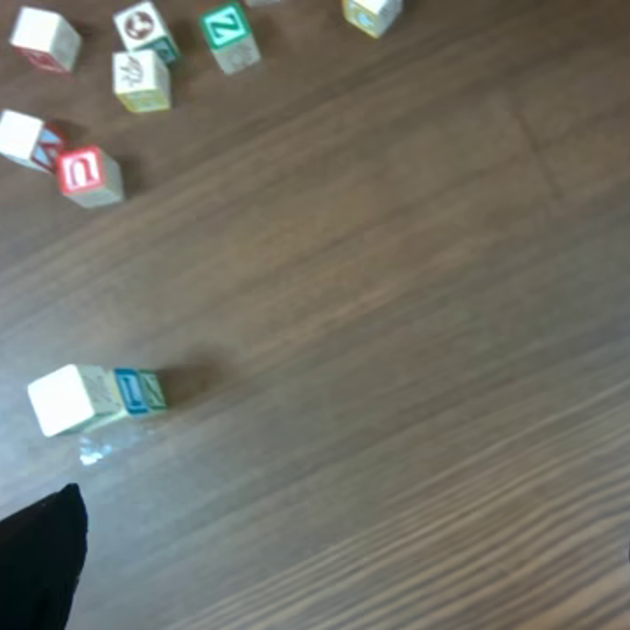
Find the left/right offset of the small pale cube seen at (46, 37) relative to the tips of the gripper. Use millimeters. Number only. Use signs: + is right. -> -227
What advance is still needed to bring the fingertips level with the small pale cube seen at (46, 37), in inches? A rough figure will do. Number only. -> 15
